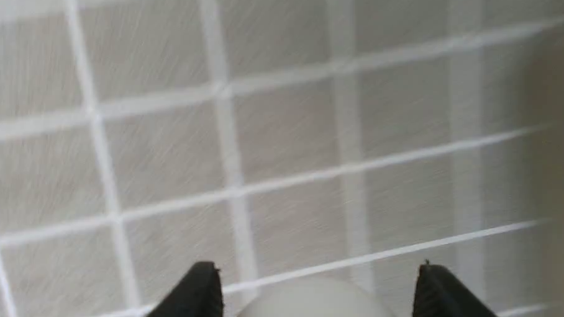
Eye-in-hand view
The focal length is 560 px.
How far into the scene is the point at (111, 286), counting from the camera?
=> 24.2 centimetres.
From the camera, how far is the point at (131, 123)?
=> 23.1 centimetres.
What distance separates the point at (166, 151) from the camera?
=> 23.4 centimetres.
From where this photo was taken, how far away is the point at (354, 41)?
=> 23.0 centimetres.
